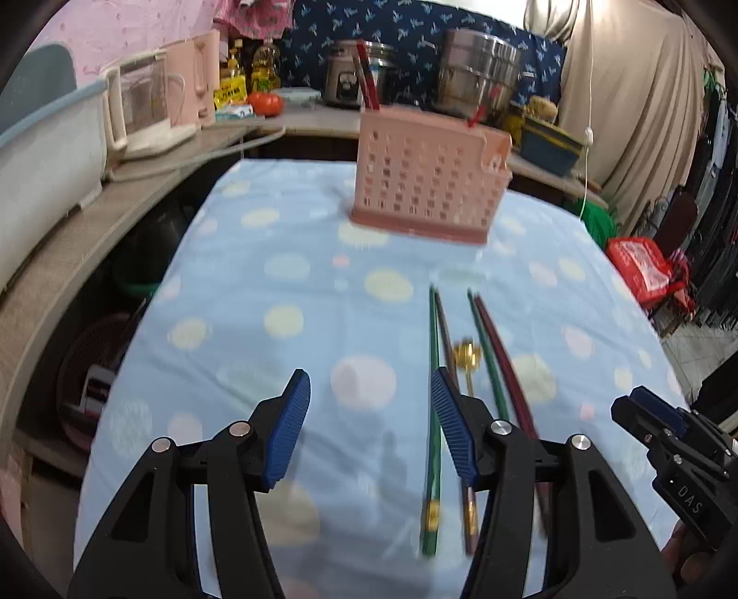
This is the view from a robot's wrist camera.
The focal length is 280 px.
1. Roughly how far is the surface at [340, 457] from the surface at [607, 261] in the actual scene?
55.8 cm.
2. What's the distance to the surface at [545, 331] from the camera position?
25.4 cm.
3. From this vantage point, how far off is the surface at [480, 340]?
24.0 cm.
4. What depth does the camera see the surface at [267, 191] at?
39.0 cm.
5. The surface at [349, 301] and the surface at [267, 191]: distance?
25.3 cm.
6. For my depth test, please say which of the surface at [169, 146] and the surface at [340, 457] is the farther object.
The surface at [169, 146].
